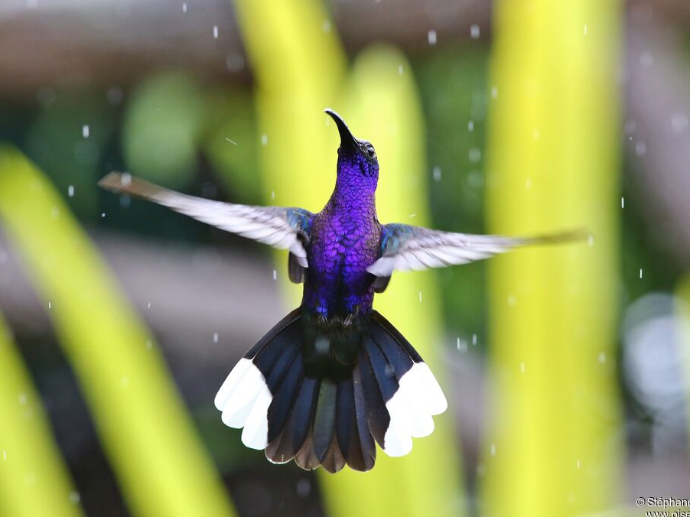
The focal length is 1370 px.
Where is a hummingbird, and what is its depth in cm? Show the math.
Pixel: (334, 320)
Opposite edges: (327, 112), (342, 465)
Size in the image = √((342 - 327)² + (465 - 112)²) = 353 px
Real size ≈ 13.5 cm
Depth = focal length × real size / size in the image = 1370 × 13.5 / 353 = 52.4 cm
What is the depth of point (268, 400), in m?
0.535
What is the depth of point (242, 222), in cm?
44.7
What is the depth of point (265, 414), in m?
0.533
